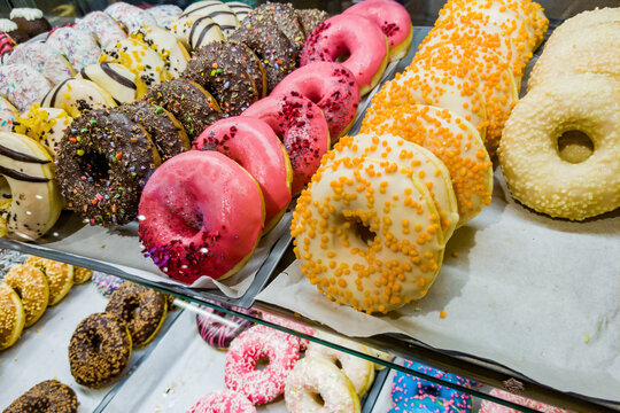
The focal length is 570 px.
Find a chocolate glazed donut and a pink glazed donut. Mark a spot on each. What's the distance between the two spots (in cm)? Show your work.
Chocolate glazed donut: pixel (105, 166), depth ≈ 43.8 cm
Pink glazed donut: pixel (200, 216), depth ≈ 38.7 cm
Difference in the image plane ≈ 9.1 cm
Depth difference = 43.8 - 38.7 = 5.1 cm
Straight-line distance = sqrt(difference in the image plane^2 + depth difference^2) = sqrt(9.1^2 + 5.1^2) = 10.4 cm
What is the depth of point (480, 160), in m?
0.352
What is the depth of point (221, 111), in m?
0.463
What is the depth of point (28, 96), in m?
0.527
